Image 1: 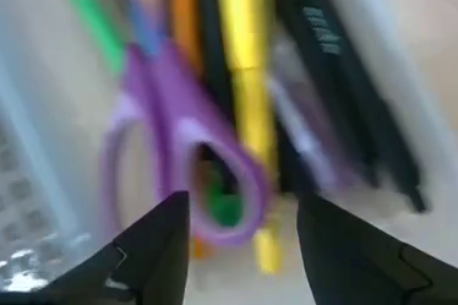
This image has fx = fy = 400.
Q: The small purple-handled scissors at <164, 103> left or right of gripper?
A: Left.
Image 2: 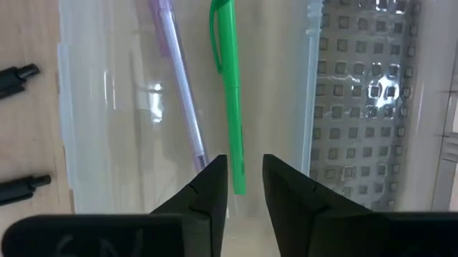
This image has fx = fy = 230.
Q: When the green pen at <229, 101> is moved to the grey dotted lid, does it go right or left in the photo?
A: Right.
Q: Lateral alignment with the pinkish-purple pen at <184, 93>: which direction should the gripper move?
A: Left.
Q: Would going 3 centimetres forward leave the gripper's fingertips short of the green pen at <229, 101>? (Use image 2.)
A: Yes.
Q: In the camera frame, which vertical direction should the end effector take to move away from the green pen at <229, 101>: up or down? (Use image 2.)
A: Down.
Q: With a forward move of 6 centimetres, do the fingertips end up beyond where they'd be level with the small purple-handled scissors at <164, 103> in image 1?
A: Yes.
